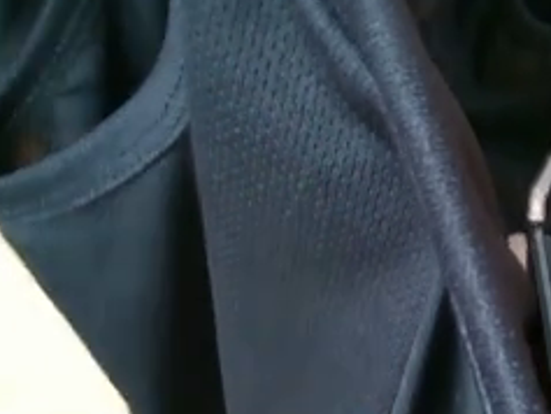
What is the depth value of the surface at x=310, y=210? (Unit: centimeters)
12.8
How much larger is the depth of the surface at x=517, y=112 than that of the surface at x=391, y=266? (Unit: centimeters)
38.3
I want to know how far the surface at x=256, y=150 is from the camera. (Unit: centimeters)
12.9
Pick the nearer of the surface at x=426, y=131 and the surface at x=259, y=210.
surface at x=426, y=131
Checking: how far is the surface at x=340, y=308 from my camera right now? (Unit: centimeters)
13.1
